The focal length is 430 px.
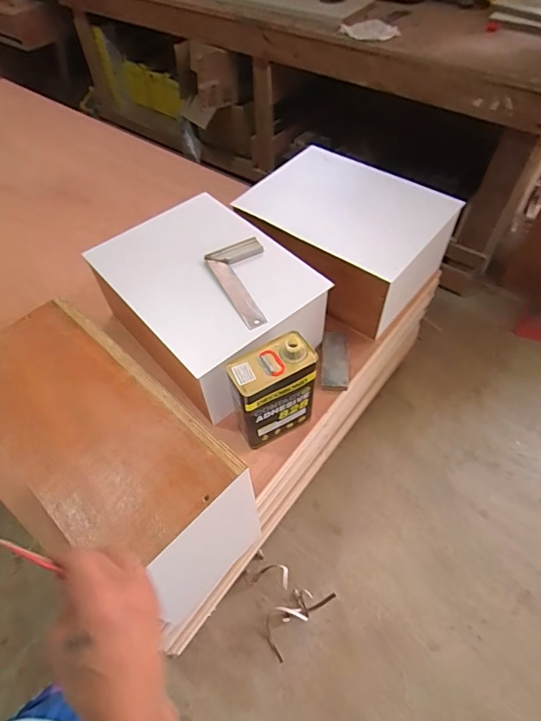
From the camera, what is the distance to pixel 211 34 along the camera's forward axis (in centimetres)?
158.2

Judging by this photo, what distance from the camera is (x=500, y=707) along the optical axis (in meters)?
1.039

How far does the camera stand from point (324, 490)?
1356 millimetres

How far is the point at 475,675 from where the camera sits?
1075 millimetres

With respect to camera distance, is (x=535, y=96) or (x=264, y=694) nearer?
(x=264, y=694)

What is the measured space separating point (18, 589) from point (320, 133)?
193.9cm

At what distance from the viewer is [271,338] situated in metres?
0.861

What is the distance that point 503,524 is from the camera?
1.280 meters

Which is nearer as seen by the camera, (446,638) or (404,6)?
(446,638)

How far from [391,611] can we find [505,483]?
1.770 feet

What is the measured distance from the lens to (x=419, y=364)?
155.0 centimetres

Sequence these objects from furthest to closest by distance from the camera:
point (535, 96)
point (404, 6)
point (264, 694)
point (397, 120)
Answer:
1. point (397, 120)
2. point (404, 6)
3. point (535, 96)
4. point (264, 694)

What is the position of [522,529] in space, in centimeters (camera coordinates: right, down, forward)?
(75.1, 50.2, 127.5)

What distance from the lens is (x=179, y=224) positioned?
1.077m

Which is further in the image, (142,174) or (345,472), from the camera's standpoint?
(142,174)

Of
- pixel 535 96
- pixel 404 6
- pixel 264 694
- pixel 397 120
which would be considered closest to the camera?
pixel 264 694

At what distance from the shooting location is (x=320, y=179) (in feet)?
3.833

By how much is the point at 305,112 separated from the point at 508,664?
1.948 meters

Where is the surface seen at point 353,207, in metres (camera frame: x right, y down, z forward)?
(0.212, -0.392, 1.100)

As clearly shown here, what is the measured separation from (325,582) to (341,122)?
165.8 cm

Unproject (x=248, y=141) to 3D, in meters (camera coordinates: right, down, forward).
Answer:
(-0.100, -1.004, 1.964)

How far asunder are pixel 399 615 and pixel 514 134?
4.631 ft

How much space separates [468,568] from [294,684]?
56.6cm
